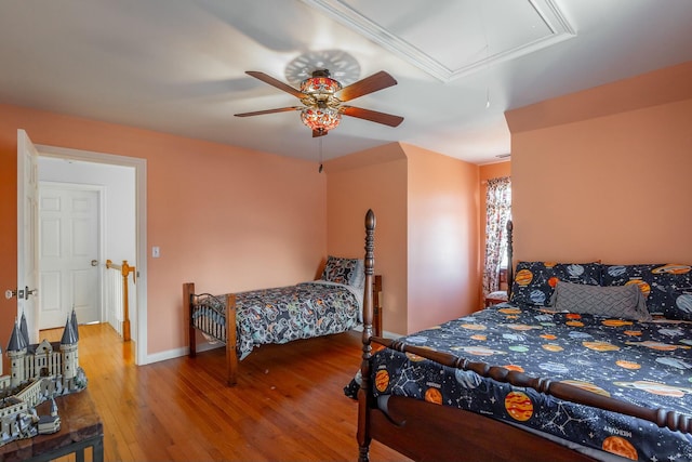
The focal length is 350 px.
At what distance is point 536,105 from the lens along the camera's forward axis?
293 centimetres

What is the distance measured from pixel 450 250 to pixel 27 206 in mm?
4431

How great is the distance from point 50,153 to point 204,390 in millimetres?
2510

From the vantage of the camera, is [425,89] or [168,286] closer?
[425,89]

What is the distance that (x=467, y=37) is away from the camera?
6.34 feet

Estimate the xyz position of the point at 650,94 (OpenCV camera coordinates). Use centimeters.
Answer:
(224, -100, 254)

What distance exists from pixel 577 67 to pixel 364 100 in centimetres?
148

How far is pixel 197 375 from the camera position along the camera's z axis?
323cm

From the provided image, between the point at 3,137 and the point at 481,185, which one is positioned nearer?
the point at 3,137

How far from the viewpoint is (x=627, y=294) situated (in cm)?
239

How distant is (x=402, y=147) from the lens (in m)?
4.11

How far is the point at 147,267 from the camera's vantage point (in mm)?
3576

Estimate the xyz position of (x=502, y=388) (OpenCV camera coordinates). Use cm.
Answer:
(62, 62, 137)

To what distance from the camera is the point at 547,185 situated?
10.4ft

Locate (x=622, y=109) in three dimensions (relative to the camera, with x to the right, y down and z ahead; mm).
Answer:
(2193, -961, 2740)

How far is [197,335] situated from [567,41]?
420 cm

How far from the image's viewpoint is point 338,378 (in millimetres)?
3164

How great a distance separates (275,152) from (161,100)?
5.92ft

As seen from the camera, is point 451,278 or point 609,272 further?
point 451,278

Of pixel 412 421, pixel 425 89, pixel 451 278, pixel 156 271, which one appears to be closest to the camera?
pixel 412 421

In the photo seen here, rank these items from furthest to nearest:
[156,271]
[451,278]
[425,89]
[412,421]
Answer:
1. [451,278]
2. [156,271]
3. [425,89]
4. [412,421]

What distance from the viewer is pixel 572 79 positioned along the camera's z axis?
2465mm

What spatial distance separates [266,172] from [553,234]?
3.36m
